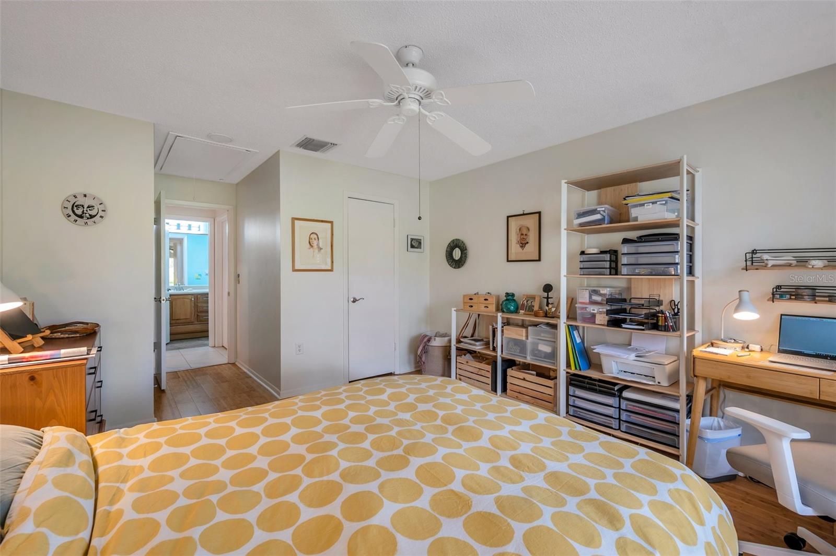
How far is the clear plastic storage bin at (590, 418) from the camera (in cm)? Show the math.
Edge pixels: (568, 410), (619, 425)
Physical span ≈ 40.5 cm
Span in the image = √((619 − 568)² + (425 − 410)²) = 53 px
Focal length ≈ 370 px
Depth = focal length × physical span ÷ span in the image = 370 × 40.5 ÷ 53 = 282.7 cm
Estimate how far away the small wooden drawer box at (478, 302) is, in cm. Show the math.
Edge pixels: (462, 301), (499, 303)
Physical span ≈ 37.6 cm
Span in the image = √((499 − 462)² + (303 − 301)²) = 37 px
Depth = focal length × physical span ÷ span in the image = 370 × 37.6 ÷ 37 = 376.0 cm
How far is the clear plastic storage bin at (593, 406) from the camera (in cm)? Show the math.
Edge pixels: (568, 400), (619, 413)
Physical span ≈ 39.4 cm
Span in the image = √((619 − 568)² + (413 − 400)²) = 53 px
Depth = focal length × physical span ÷ span in the image = 370 × 39.4 ÷ 53 = 275.1 cm
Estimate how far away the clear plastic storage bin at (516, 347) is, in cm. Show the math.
Edge pixels: (502, 347), (527, 347)
Physical span ≈ 23.1 cm
Span in the image = 527 − 502 = 25 px
Depth = focal length × physical span ÷ span in the image = 370 × 23.1 ÷ 25 = 341.9 cm
